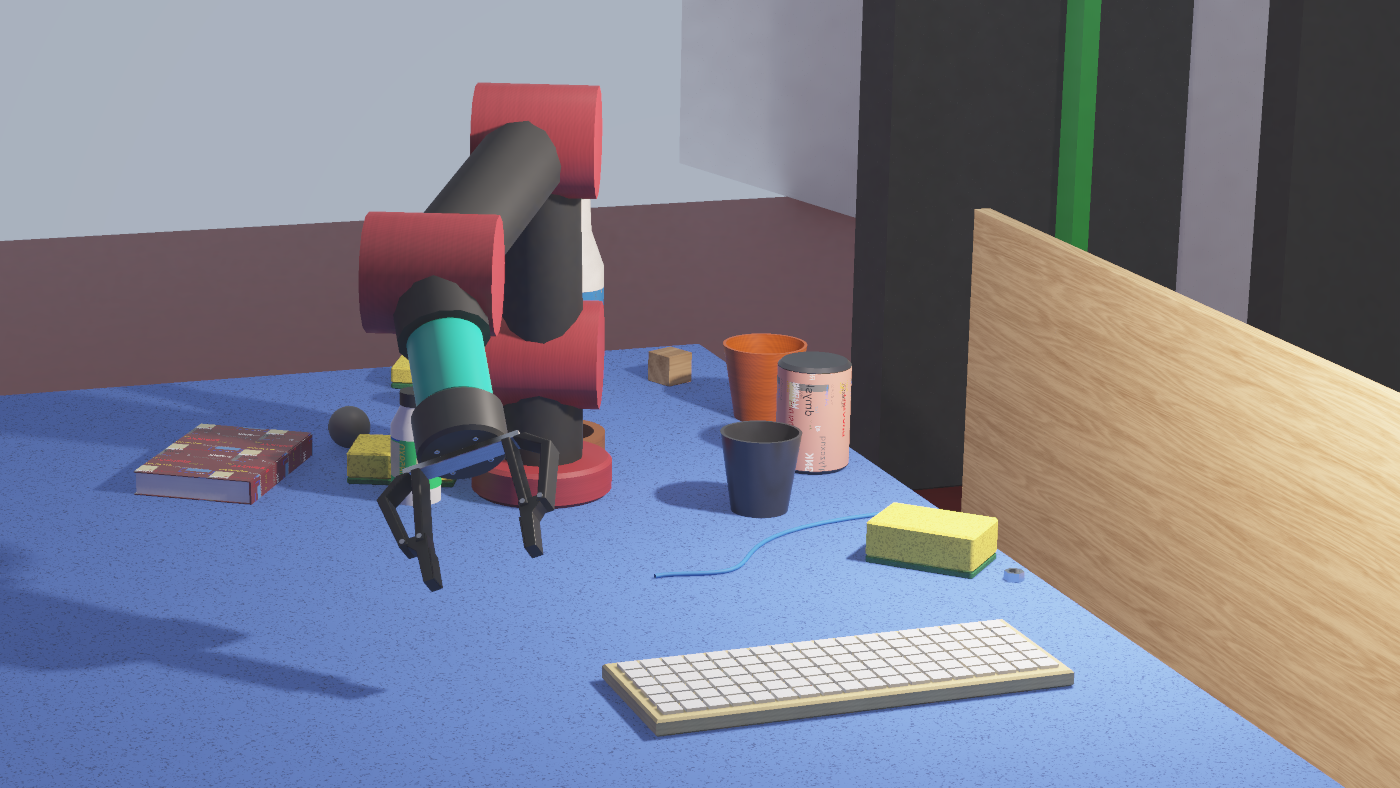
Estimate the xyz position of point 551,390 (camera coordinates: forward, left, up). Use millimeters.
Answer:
(2767, 141, 3)

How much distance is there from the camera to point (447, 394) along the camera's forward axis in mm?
2384

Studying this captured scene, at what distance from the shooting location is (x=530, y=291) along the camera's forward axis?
2.73 m

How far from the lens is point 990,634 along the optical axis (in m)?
2.42

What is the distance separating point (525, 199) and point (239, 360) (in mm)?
3596

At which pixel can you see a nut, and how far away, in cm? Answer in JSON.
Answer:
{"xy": [1014, 575], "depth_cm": 259.6}

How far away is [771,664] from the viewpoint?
234.0 cm

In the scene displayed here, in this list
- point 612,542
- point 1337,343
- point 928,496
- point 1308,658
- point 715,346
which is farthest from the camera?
point 715,346

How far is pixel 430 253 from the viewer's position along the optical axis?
2.45 meters

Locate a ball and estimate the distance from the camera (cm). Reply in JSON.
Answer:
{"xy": [348, 425], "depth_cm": 294.0}

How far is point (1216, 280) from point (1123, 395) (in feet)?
11.07

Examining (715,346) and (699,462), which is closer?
(699,462)

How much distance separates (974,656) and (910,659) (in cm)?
5.4

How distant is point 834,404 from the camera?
288.7cm

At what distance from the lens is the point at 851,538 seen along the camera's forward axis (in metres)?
2.71

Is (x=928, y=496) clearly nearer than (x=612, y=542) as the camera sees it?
No

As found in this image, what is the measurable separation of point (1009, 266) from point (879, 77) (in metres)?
1.74

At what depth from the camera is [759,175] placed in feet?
26.06

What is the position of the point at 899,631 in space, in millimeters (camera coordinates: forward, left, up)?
(2421, -166, -197)
